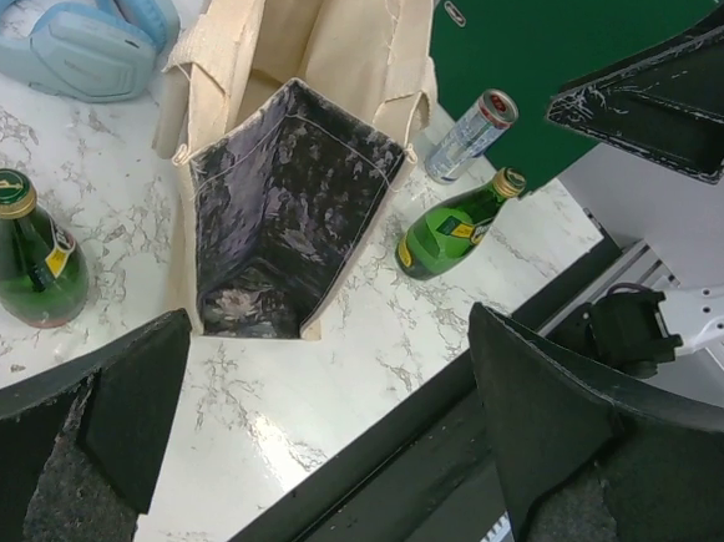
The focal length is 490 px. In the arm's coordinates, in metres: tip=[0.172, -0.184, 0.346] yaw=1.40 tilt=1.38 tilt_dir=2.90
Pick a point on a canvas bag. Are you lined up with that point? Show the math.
Canvas bag: at (338, 24)
Going straight down, the gripper lands at: (196, 451)
Error right in the picture: about 0.053 m
Error up in the picture: about 0.317 m
Picture right, in the arm's axes = (cos(yaw), sin(yaw)) = (cos(1.40), sin(1.40)) = (0.170, 0.985)
Picture up, in the arm's axes = (-sin(yaw), cos(yaw)) = (-0.985, 0.170)
Move = error right * picture right + error up * picture up = 0.053 * (0.170, 0.985) + 0.317 * (-0.985, 0.170) = (-0.303, 0.106) m
Target = tip + move = (0.172, -0.184) + (-0.303, 0.106) = (-0.131, -0.078) m
Distance to move = sqrt((-0.303)^2 + 0.106^2) = 0.321 m
Lined up (within 0.02 m)? 0.321 >= 0.02, so no
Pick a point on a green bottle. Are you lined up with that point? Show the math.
Green bottle: at (451, 229)
Going straight down, the gripper lands at: (196, 451)
Error right in the picture: about 0.217 m
Error up in the picture: about 0.210 m
Picture right, in the arm's axes = (cos(yaw), sin(yaw)) = (cos(1.40), sin(1.40)) = (0.170, 0.985)
Picture up, in the arm's axes = (-sin(yaw), cos(yaw)) = (-0.985, 0.170)
Move = error right * picture right + error up * picture up = 0.217 * (0.170, 0.985) + 0.210 * (-0.985, 0.170) = (-0.170, 0.249) m
Target = tip + move = (0.172, -0.184) + (-0.170, 0.249) = (0.002, 0.065) m
Distance to move = sqrt((-0.170)^2 + 0.249^2) = 0.301 m
Lined up (within 0.02 m)? 0.301 >= 0.02, so no
